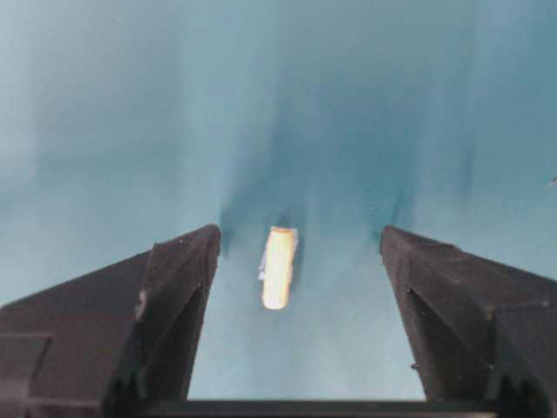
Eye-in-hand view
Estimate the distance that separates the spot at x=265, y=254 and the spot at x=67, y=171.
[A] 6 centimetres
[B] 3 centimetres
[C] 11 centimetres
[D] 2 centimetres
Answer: A
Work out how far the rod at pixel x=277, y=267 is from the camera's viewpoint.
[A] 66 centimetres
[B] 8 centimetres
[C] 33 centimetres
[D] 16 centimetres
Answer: D
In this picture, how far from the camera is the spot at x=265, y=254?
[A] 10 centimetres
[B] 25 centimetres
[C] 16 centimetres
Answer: C
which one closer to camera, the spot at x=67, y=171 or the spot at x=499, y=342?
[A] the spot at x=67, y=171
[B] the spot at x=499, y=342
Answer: B
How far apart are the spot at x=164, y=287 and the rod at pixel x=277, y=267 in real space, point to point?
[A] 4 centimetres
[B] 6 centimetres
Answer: B
